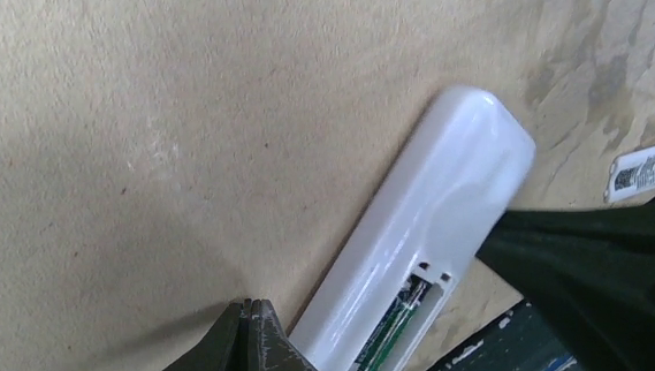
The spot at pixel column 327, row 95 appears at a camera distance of 143 mm.
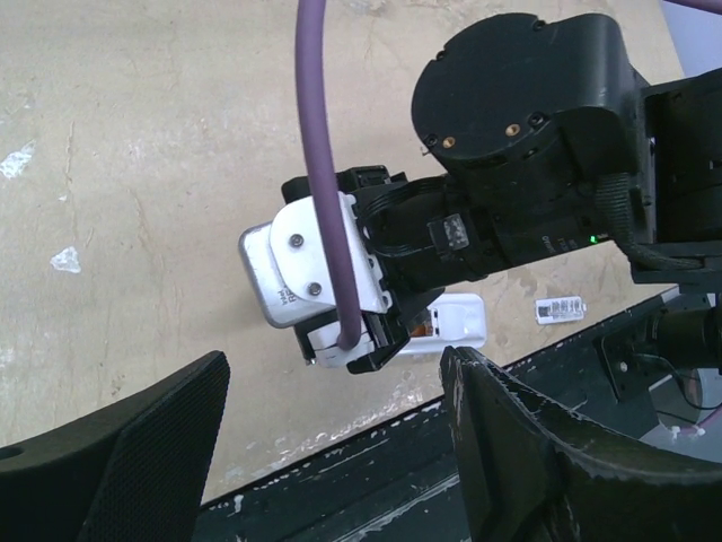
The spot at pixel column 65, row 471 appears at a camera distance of 63 mm.
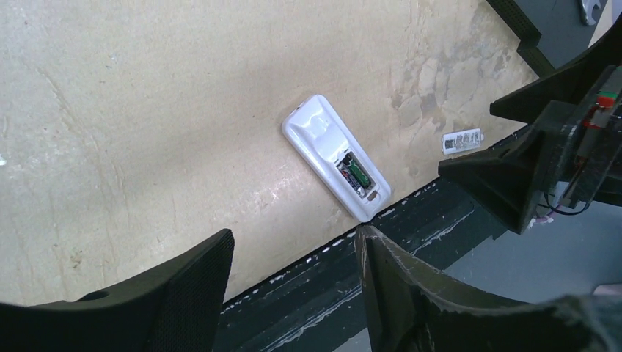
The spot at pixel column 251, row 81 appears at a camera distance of 262 mm.
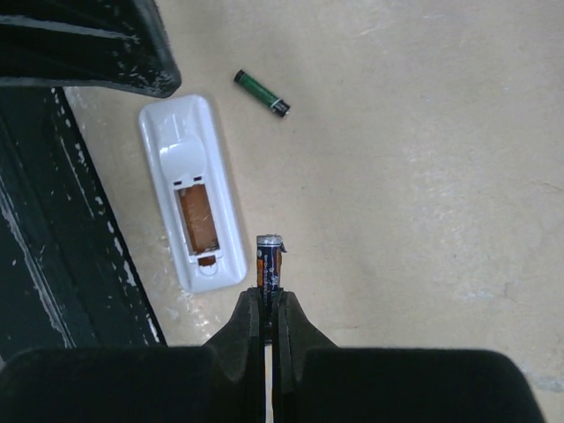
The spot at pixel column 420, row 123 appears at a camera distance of 275 mm.
